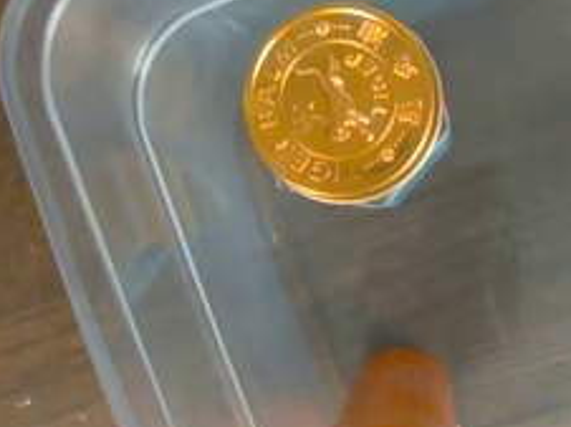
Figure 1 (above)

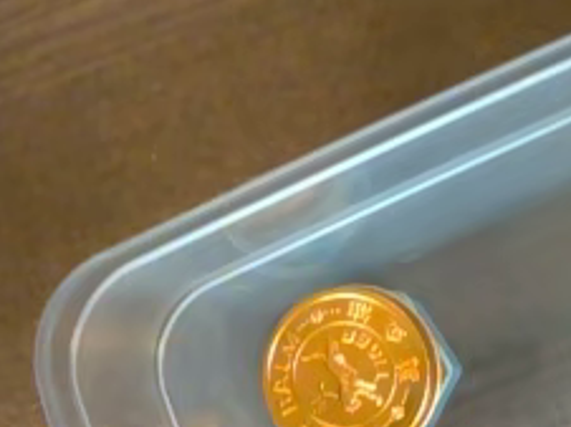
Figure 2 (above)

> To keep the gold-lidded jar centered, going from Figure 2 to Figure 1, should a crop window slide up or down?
Up.
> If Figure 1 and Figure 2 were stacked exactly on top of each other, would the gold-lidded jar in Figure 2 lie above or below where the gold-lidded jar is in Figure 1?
Below.
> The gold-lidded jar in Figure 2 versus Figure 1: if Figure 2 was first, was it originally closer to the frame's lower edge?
Yes.
